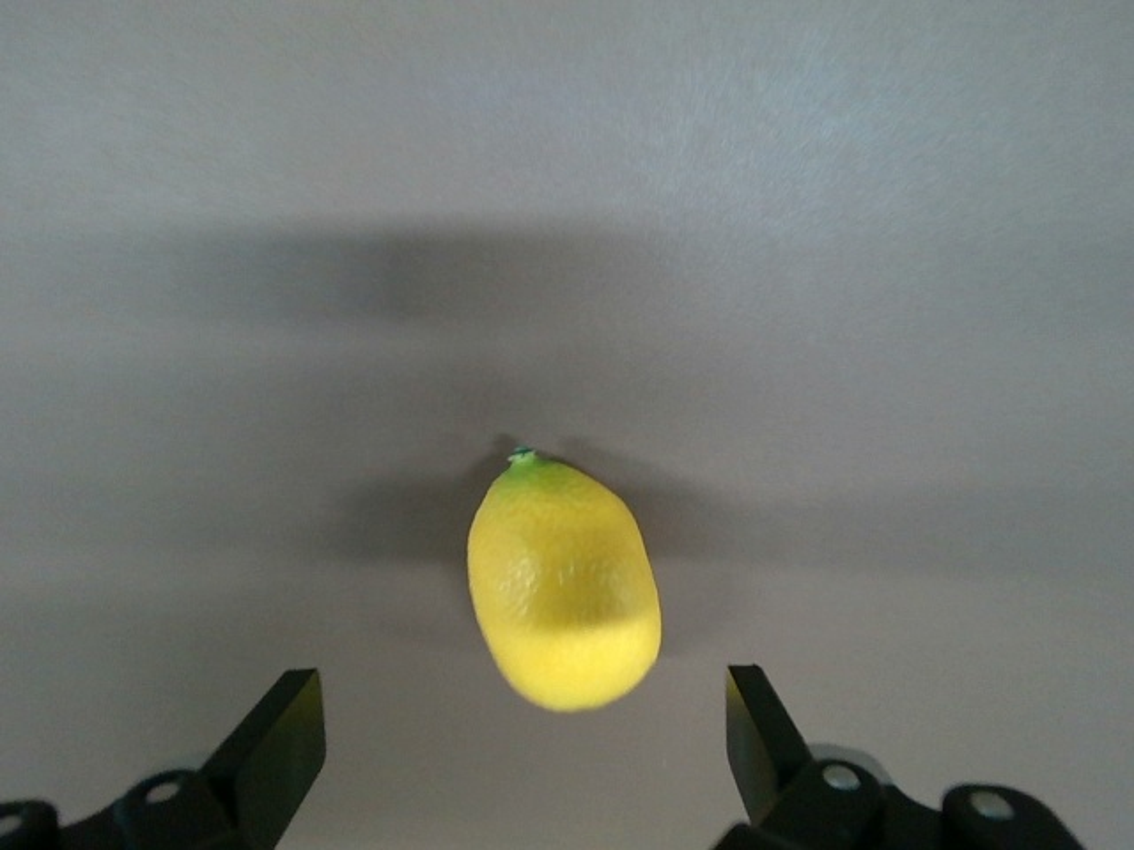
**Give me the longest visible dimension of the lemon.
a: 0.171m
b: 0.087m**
b

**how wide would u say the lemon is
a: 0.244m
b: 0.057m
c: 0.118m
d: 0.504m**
b

